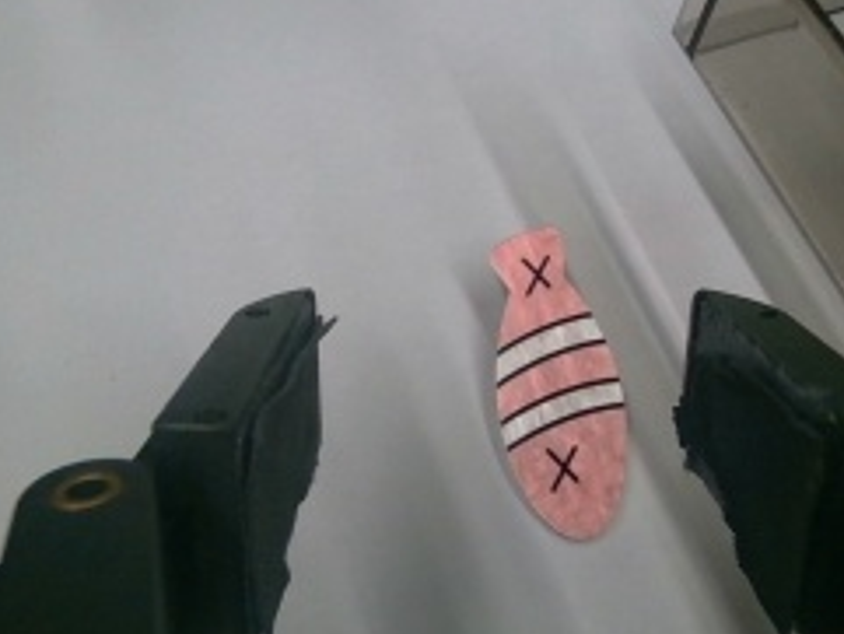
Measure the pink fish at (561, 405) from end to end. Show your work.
True size ~ 5.7 cm
Edge pixels: (553, 228), (567, 536)
Size in the image = sqrt((567 - 553)**2 + (536 - 228)**2) = 308 px
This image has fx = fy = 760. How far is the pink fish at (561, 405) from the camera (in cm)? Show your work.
Depth = focal length * true size / size in the image = 760 * 5.7 / 308 = 14.1 cm
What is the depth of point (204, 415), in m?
0.071
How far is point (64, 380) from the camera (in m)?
0.139
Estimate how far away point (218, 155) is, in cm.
16.3
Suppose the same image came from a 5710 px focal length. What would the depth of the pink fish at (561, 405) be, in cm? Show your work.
Depth = focal length * true size / size in the image = 5710 * 5.7 / 308 = 105.7 cm
